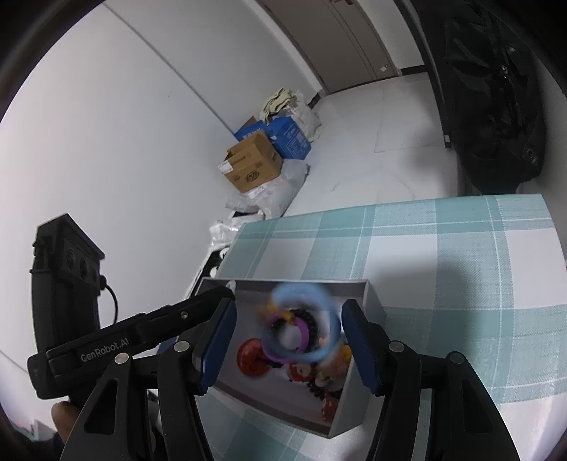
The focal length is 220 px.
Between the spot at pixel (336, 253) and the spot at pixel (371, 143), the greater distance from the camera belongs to the spot at pixel (371, 143).
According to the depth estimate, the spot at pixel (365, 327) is nine centimetres from the camera.
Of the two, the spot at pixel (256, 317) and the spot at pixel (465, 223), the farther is the spot at pixel (256, 317).
